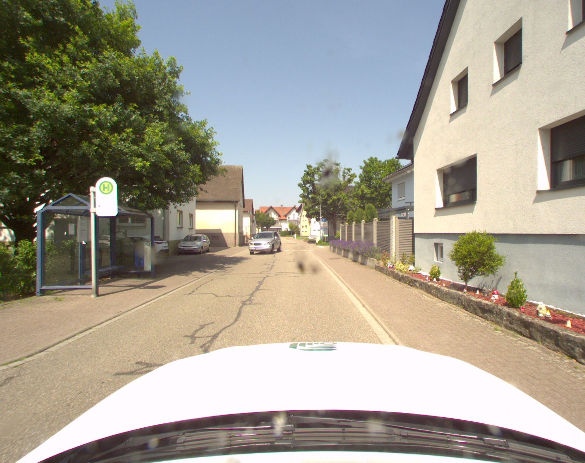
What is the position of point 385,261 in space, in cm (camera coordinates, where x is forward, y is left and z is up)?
(1114, -361, -116)

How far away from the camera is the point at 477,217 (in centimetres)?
718

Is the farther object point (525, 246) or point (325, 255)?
point (325, 255)

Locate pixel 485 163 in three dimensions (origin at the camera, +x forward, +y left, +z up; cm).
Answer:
(683, -467, 162)

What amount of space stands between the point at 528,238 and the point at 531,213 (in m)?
0.51

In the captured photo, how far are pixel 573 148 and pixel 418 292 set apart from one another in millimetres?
4016

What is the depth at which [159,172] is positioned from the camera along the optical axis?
10981 millimetres

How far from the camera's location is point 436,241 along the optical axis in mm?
9209

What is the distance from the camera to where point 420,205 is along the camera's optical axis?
1029 centimetres

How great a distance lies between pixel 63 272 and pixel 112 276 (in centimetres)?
148

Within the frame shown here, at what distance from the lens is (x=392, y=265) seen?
10936 millimetres

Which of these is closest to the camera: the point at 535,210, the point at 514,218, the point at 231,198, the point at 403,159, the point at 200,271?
the point at 535,210

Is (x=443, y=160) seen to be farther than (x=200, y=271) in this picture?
No

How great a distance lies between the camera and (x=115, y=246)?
428 inches

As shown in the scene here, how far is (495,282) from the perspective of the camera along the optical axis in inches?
260

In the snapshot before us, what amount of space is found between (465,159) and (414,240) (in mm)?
4208

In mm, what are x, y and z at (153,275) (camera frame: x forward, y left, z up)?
(10730, 4873, -1524)

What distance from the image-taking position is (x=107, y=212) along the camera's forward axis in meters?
7.55

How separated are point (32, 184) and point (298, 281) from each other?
8138 mm

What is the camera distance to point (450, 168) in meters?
8.81

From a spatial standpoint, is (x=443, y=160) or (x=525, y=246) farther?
(x=443, y=160)

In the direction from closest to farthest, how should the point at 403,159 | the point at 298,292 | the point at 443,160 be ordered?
the point at 298,292 → the point at 443,160 → the point at 403,159

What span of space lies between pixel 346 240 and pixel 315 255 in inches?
96.0
